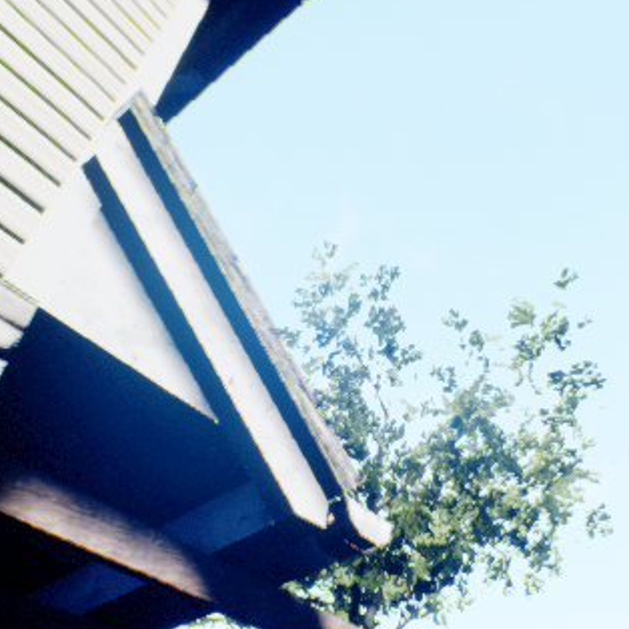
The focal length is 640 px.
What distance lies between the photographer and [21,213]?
85.2 inches

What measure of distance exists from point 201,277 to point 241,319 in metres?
0.22

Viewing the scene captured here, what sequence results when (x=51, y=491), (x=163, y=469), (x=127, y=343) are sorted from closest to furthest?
1. (x=51, y=491)
2. (x=127, y=343)
3. (x=163, y=469)

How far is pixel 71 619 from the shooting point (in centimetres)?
271

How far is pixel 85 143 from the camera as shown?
102 inches

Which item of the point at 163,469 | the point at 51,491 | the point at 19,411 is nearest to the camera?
the point at 51,491

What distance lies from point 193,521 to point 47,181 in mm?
1381

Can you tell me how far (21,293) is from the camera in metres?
2.00

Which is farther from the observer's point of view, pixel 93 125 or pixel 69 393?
pixel 93 125

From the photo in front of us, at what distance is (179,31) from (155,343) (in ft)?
6.72

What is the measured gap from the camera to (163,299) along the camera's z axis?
237 cm

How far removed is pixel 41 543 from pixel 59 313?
1415 mm

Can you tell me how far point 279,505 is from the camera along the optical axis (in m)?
2.26

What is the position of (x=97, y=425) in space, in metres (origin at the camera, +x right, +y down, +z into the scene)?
(-0.75, 0.41, 2.38)

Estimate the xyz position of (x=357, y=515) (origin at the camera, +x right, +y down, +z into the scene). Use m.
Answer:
(0.17, 0.76, 2.34)

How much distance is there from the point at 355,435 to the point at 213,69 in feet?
49.0

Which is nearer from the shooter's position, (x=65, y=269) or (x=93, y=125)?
(x=65, y=269)

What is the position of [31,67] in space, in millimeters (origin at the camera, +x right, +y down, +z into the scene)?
(-983, -863, 2569)

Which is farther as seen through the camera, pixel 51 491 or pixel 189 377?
pixel 189 377

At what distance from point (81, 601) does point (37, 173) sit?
1821 mm

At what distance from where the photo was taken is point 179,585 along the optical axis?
2.20m

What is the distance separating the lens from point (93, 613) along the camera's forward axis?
2.82 meters
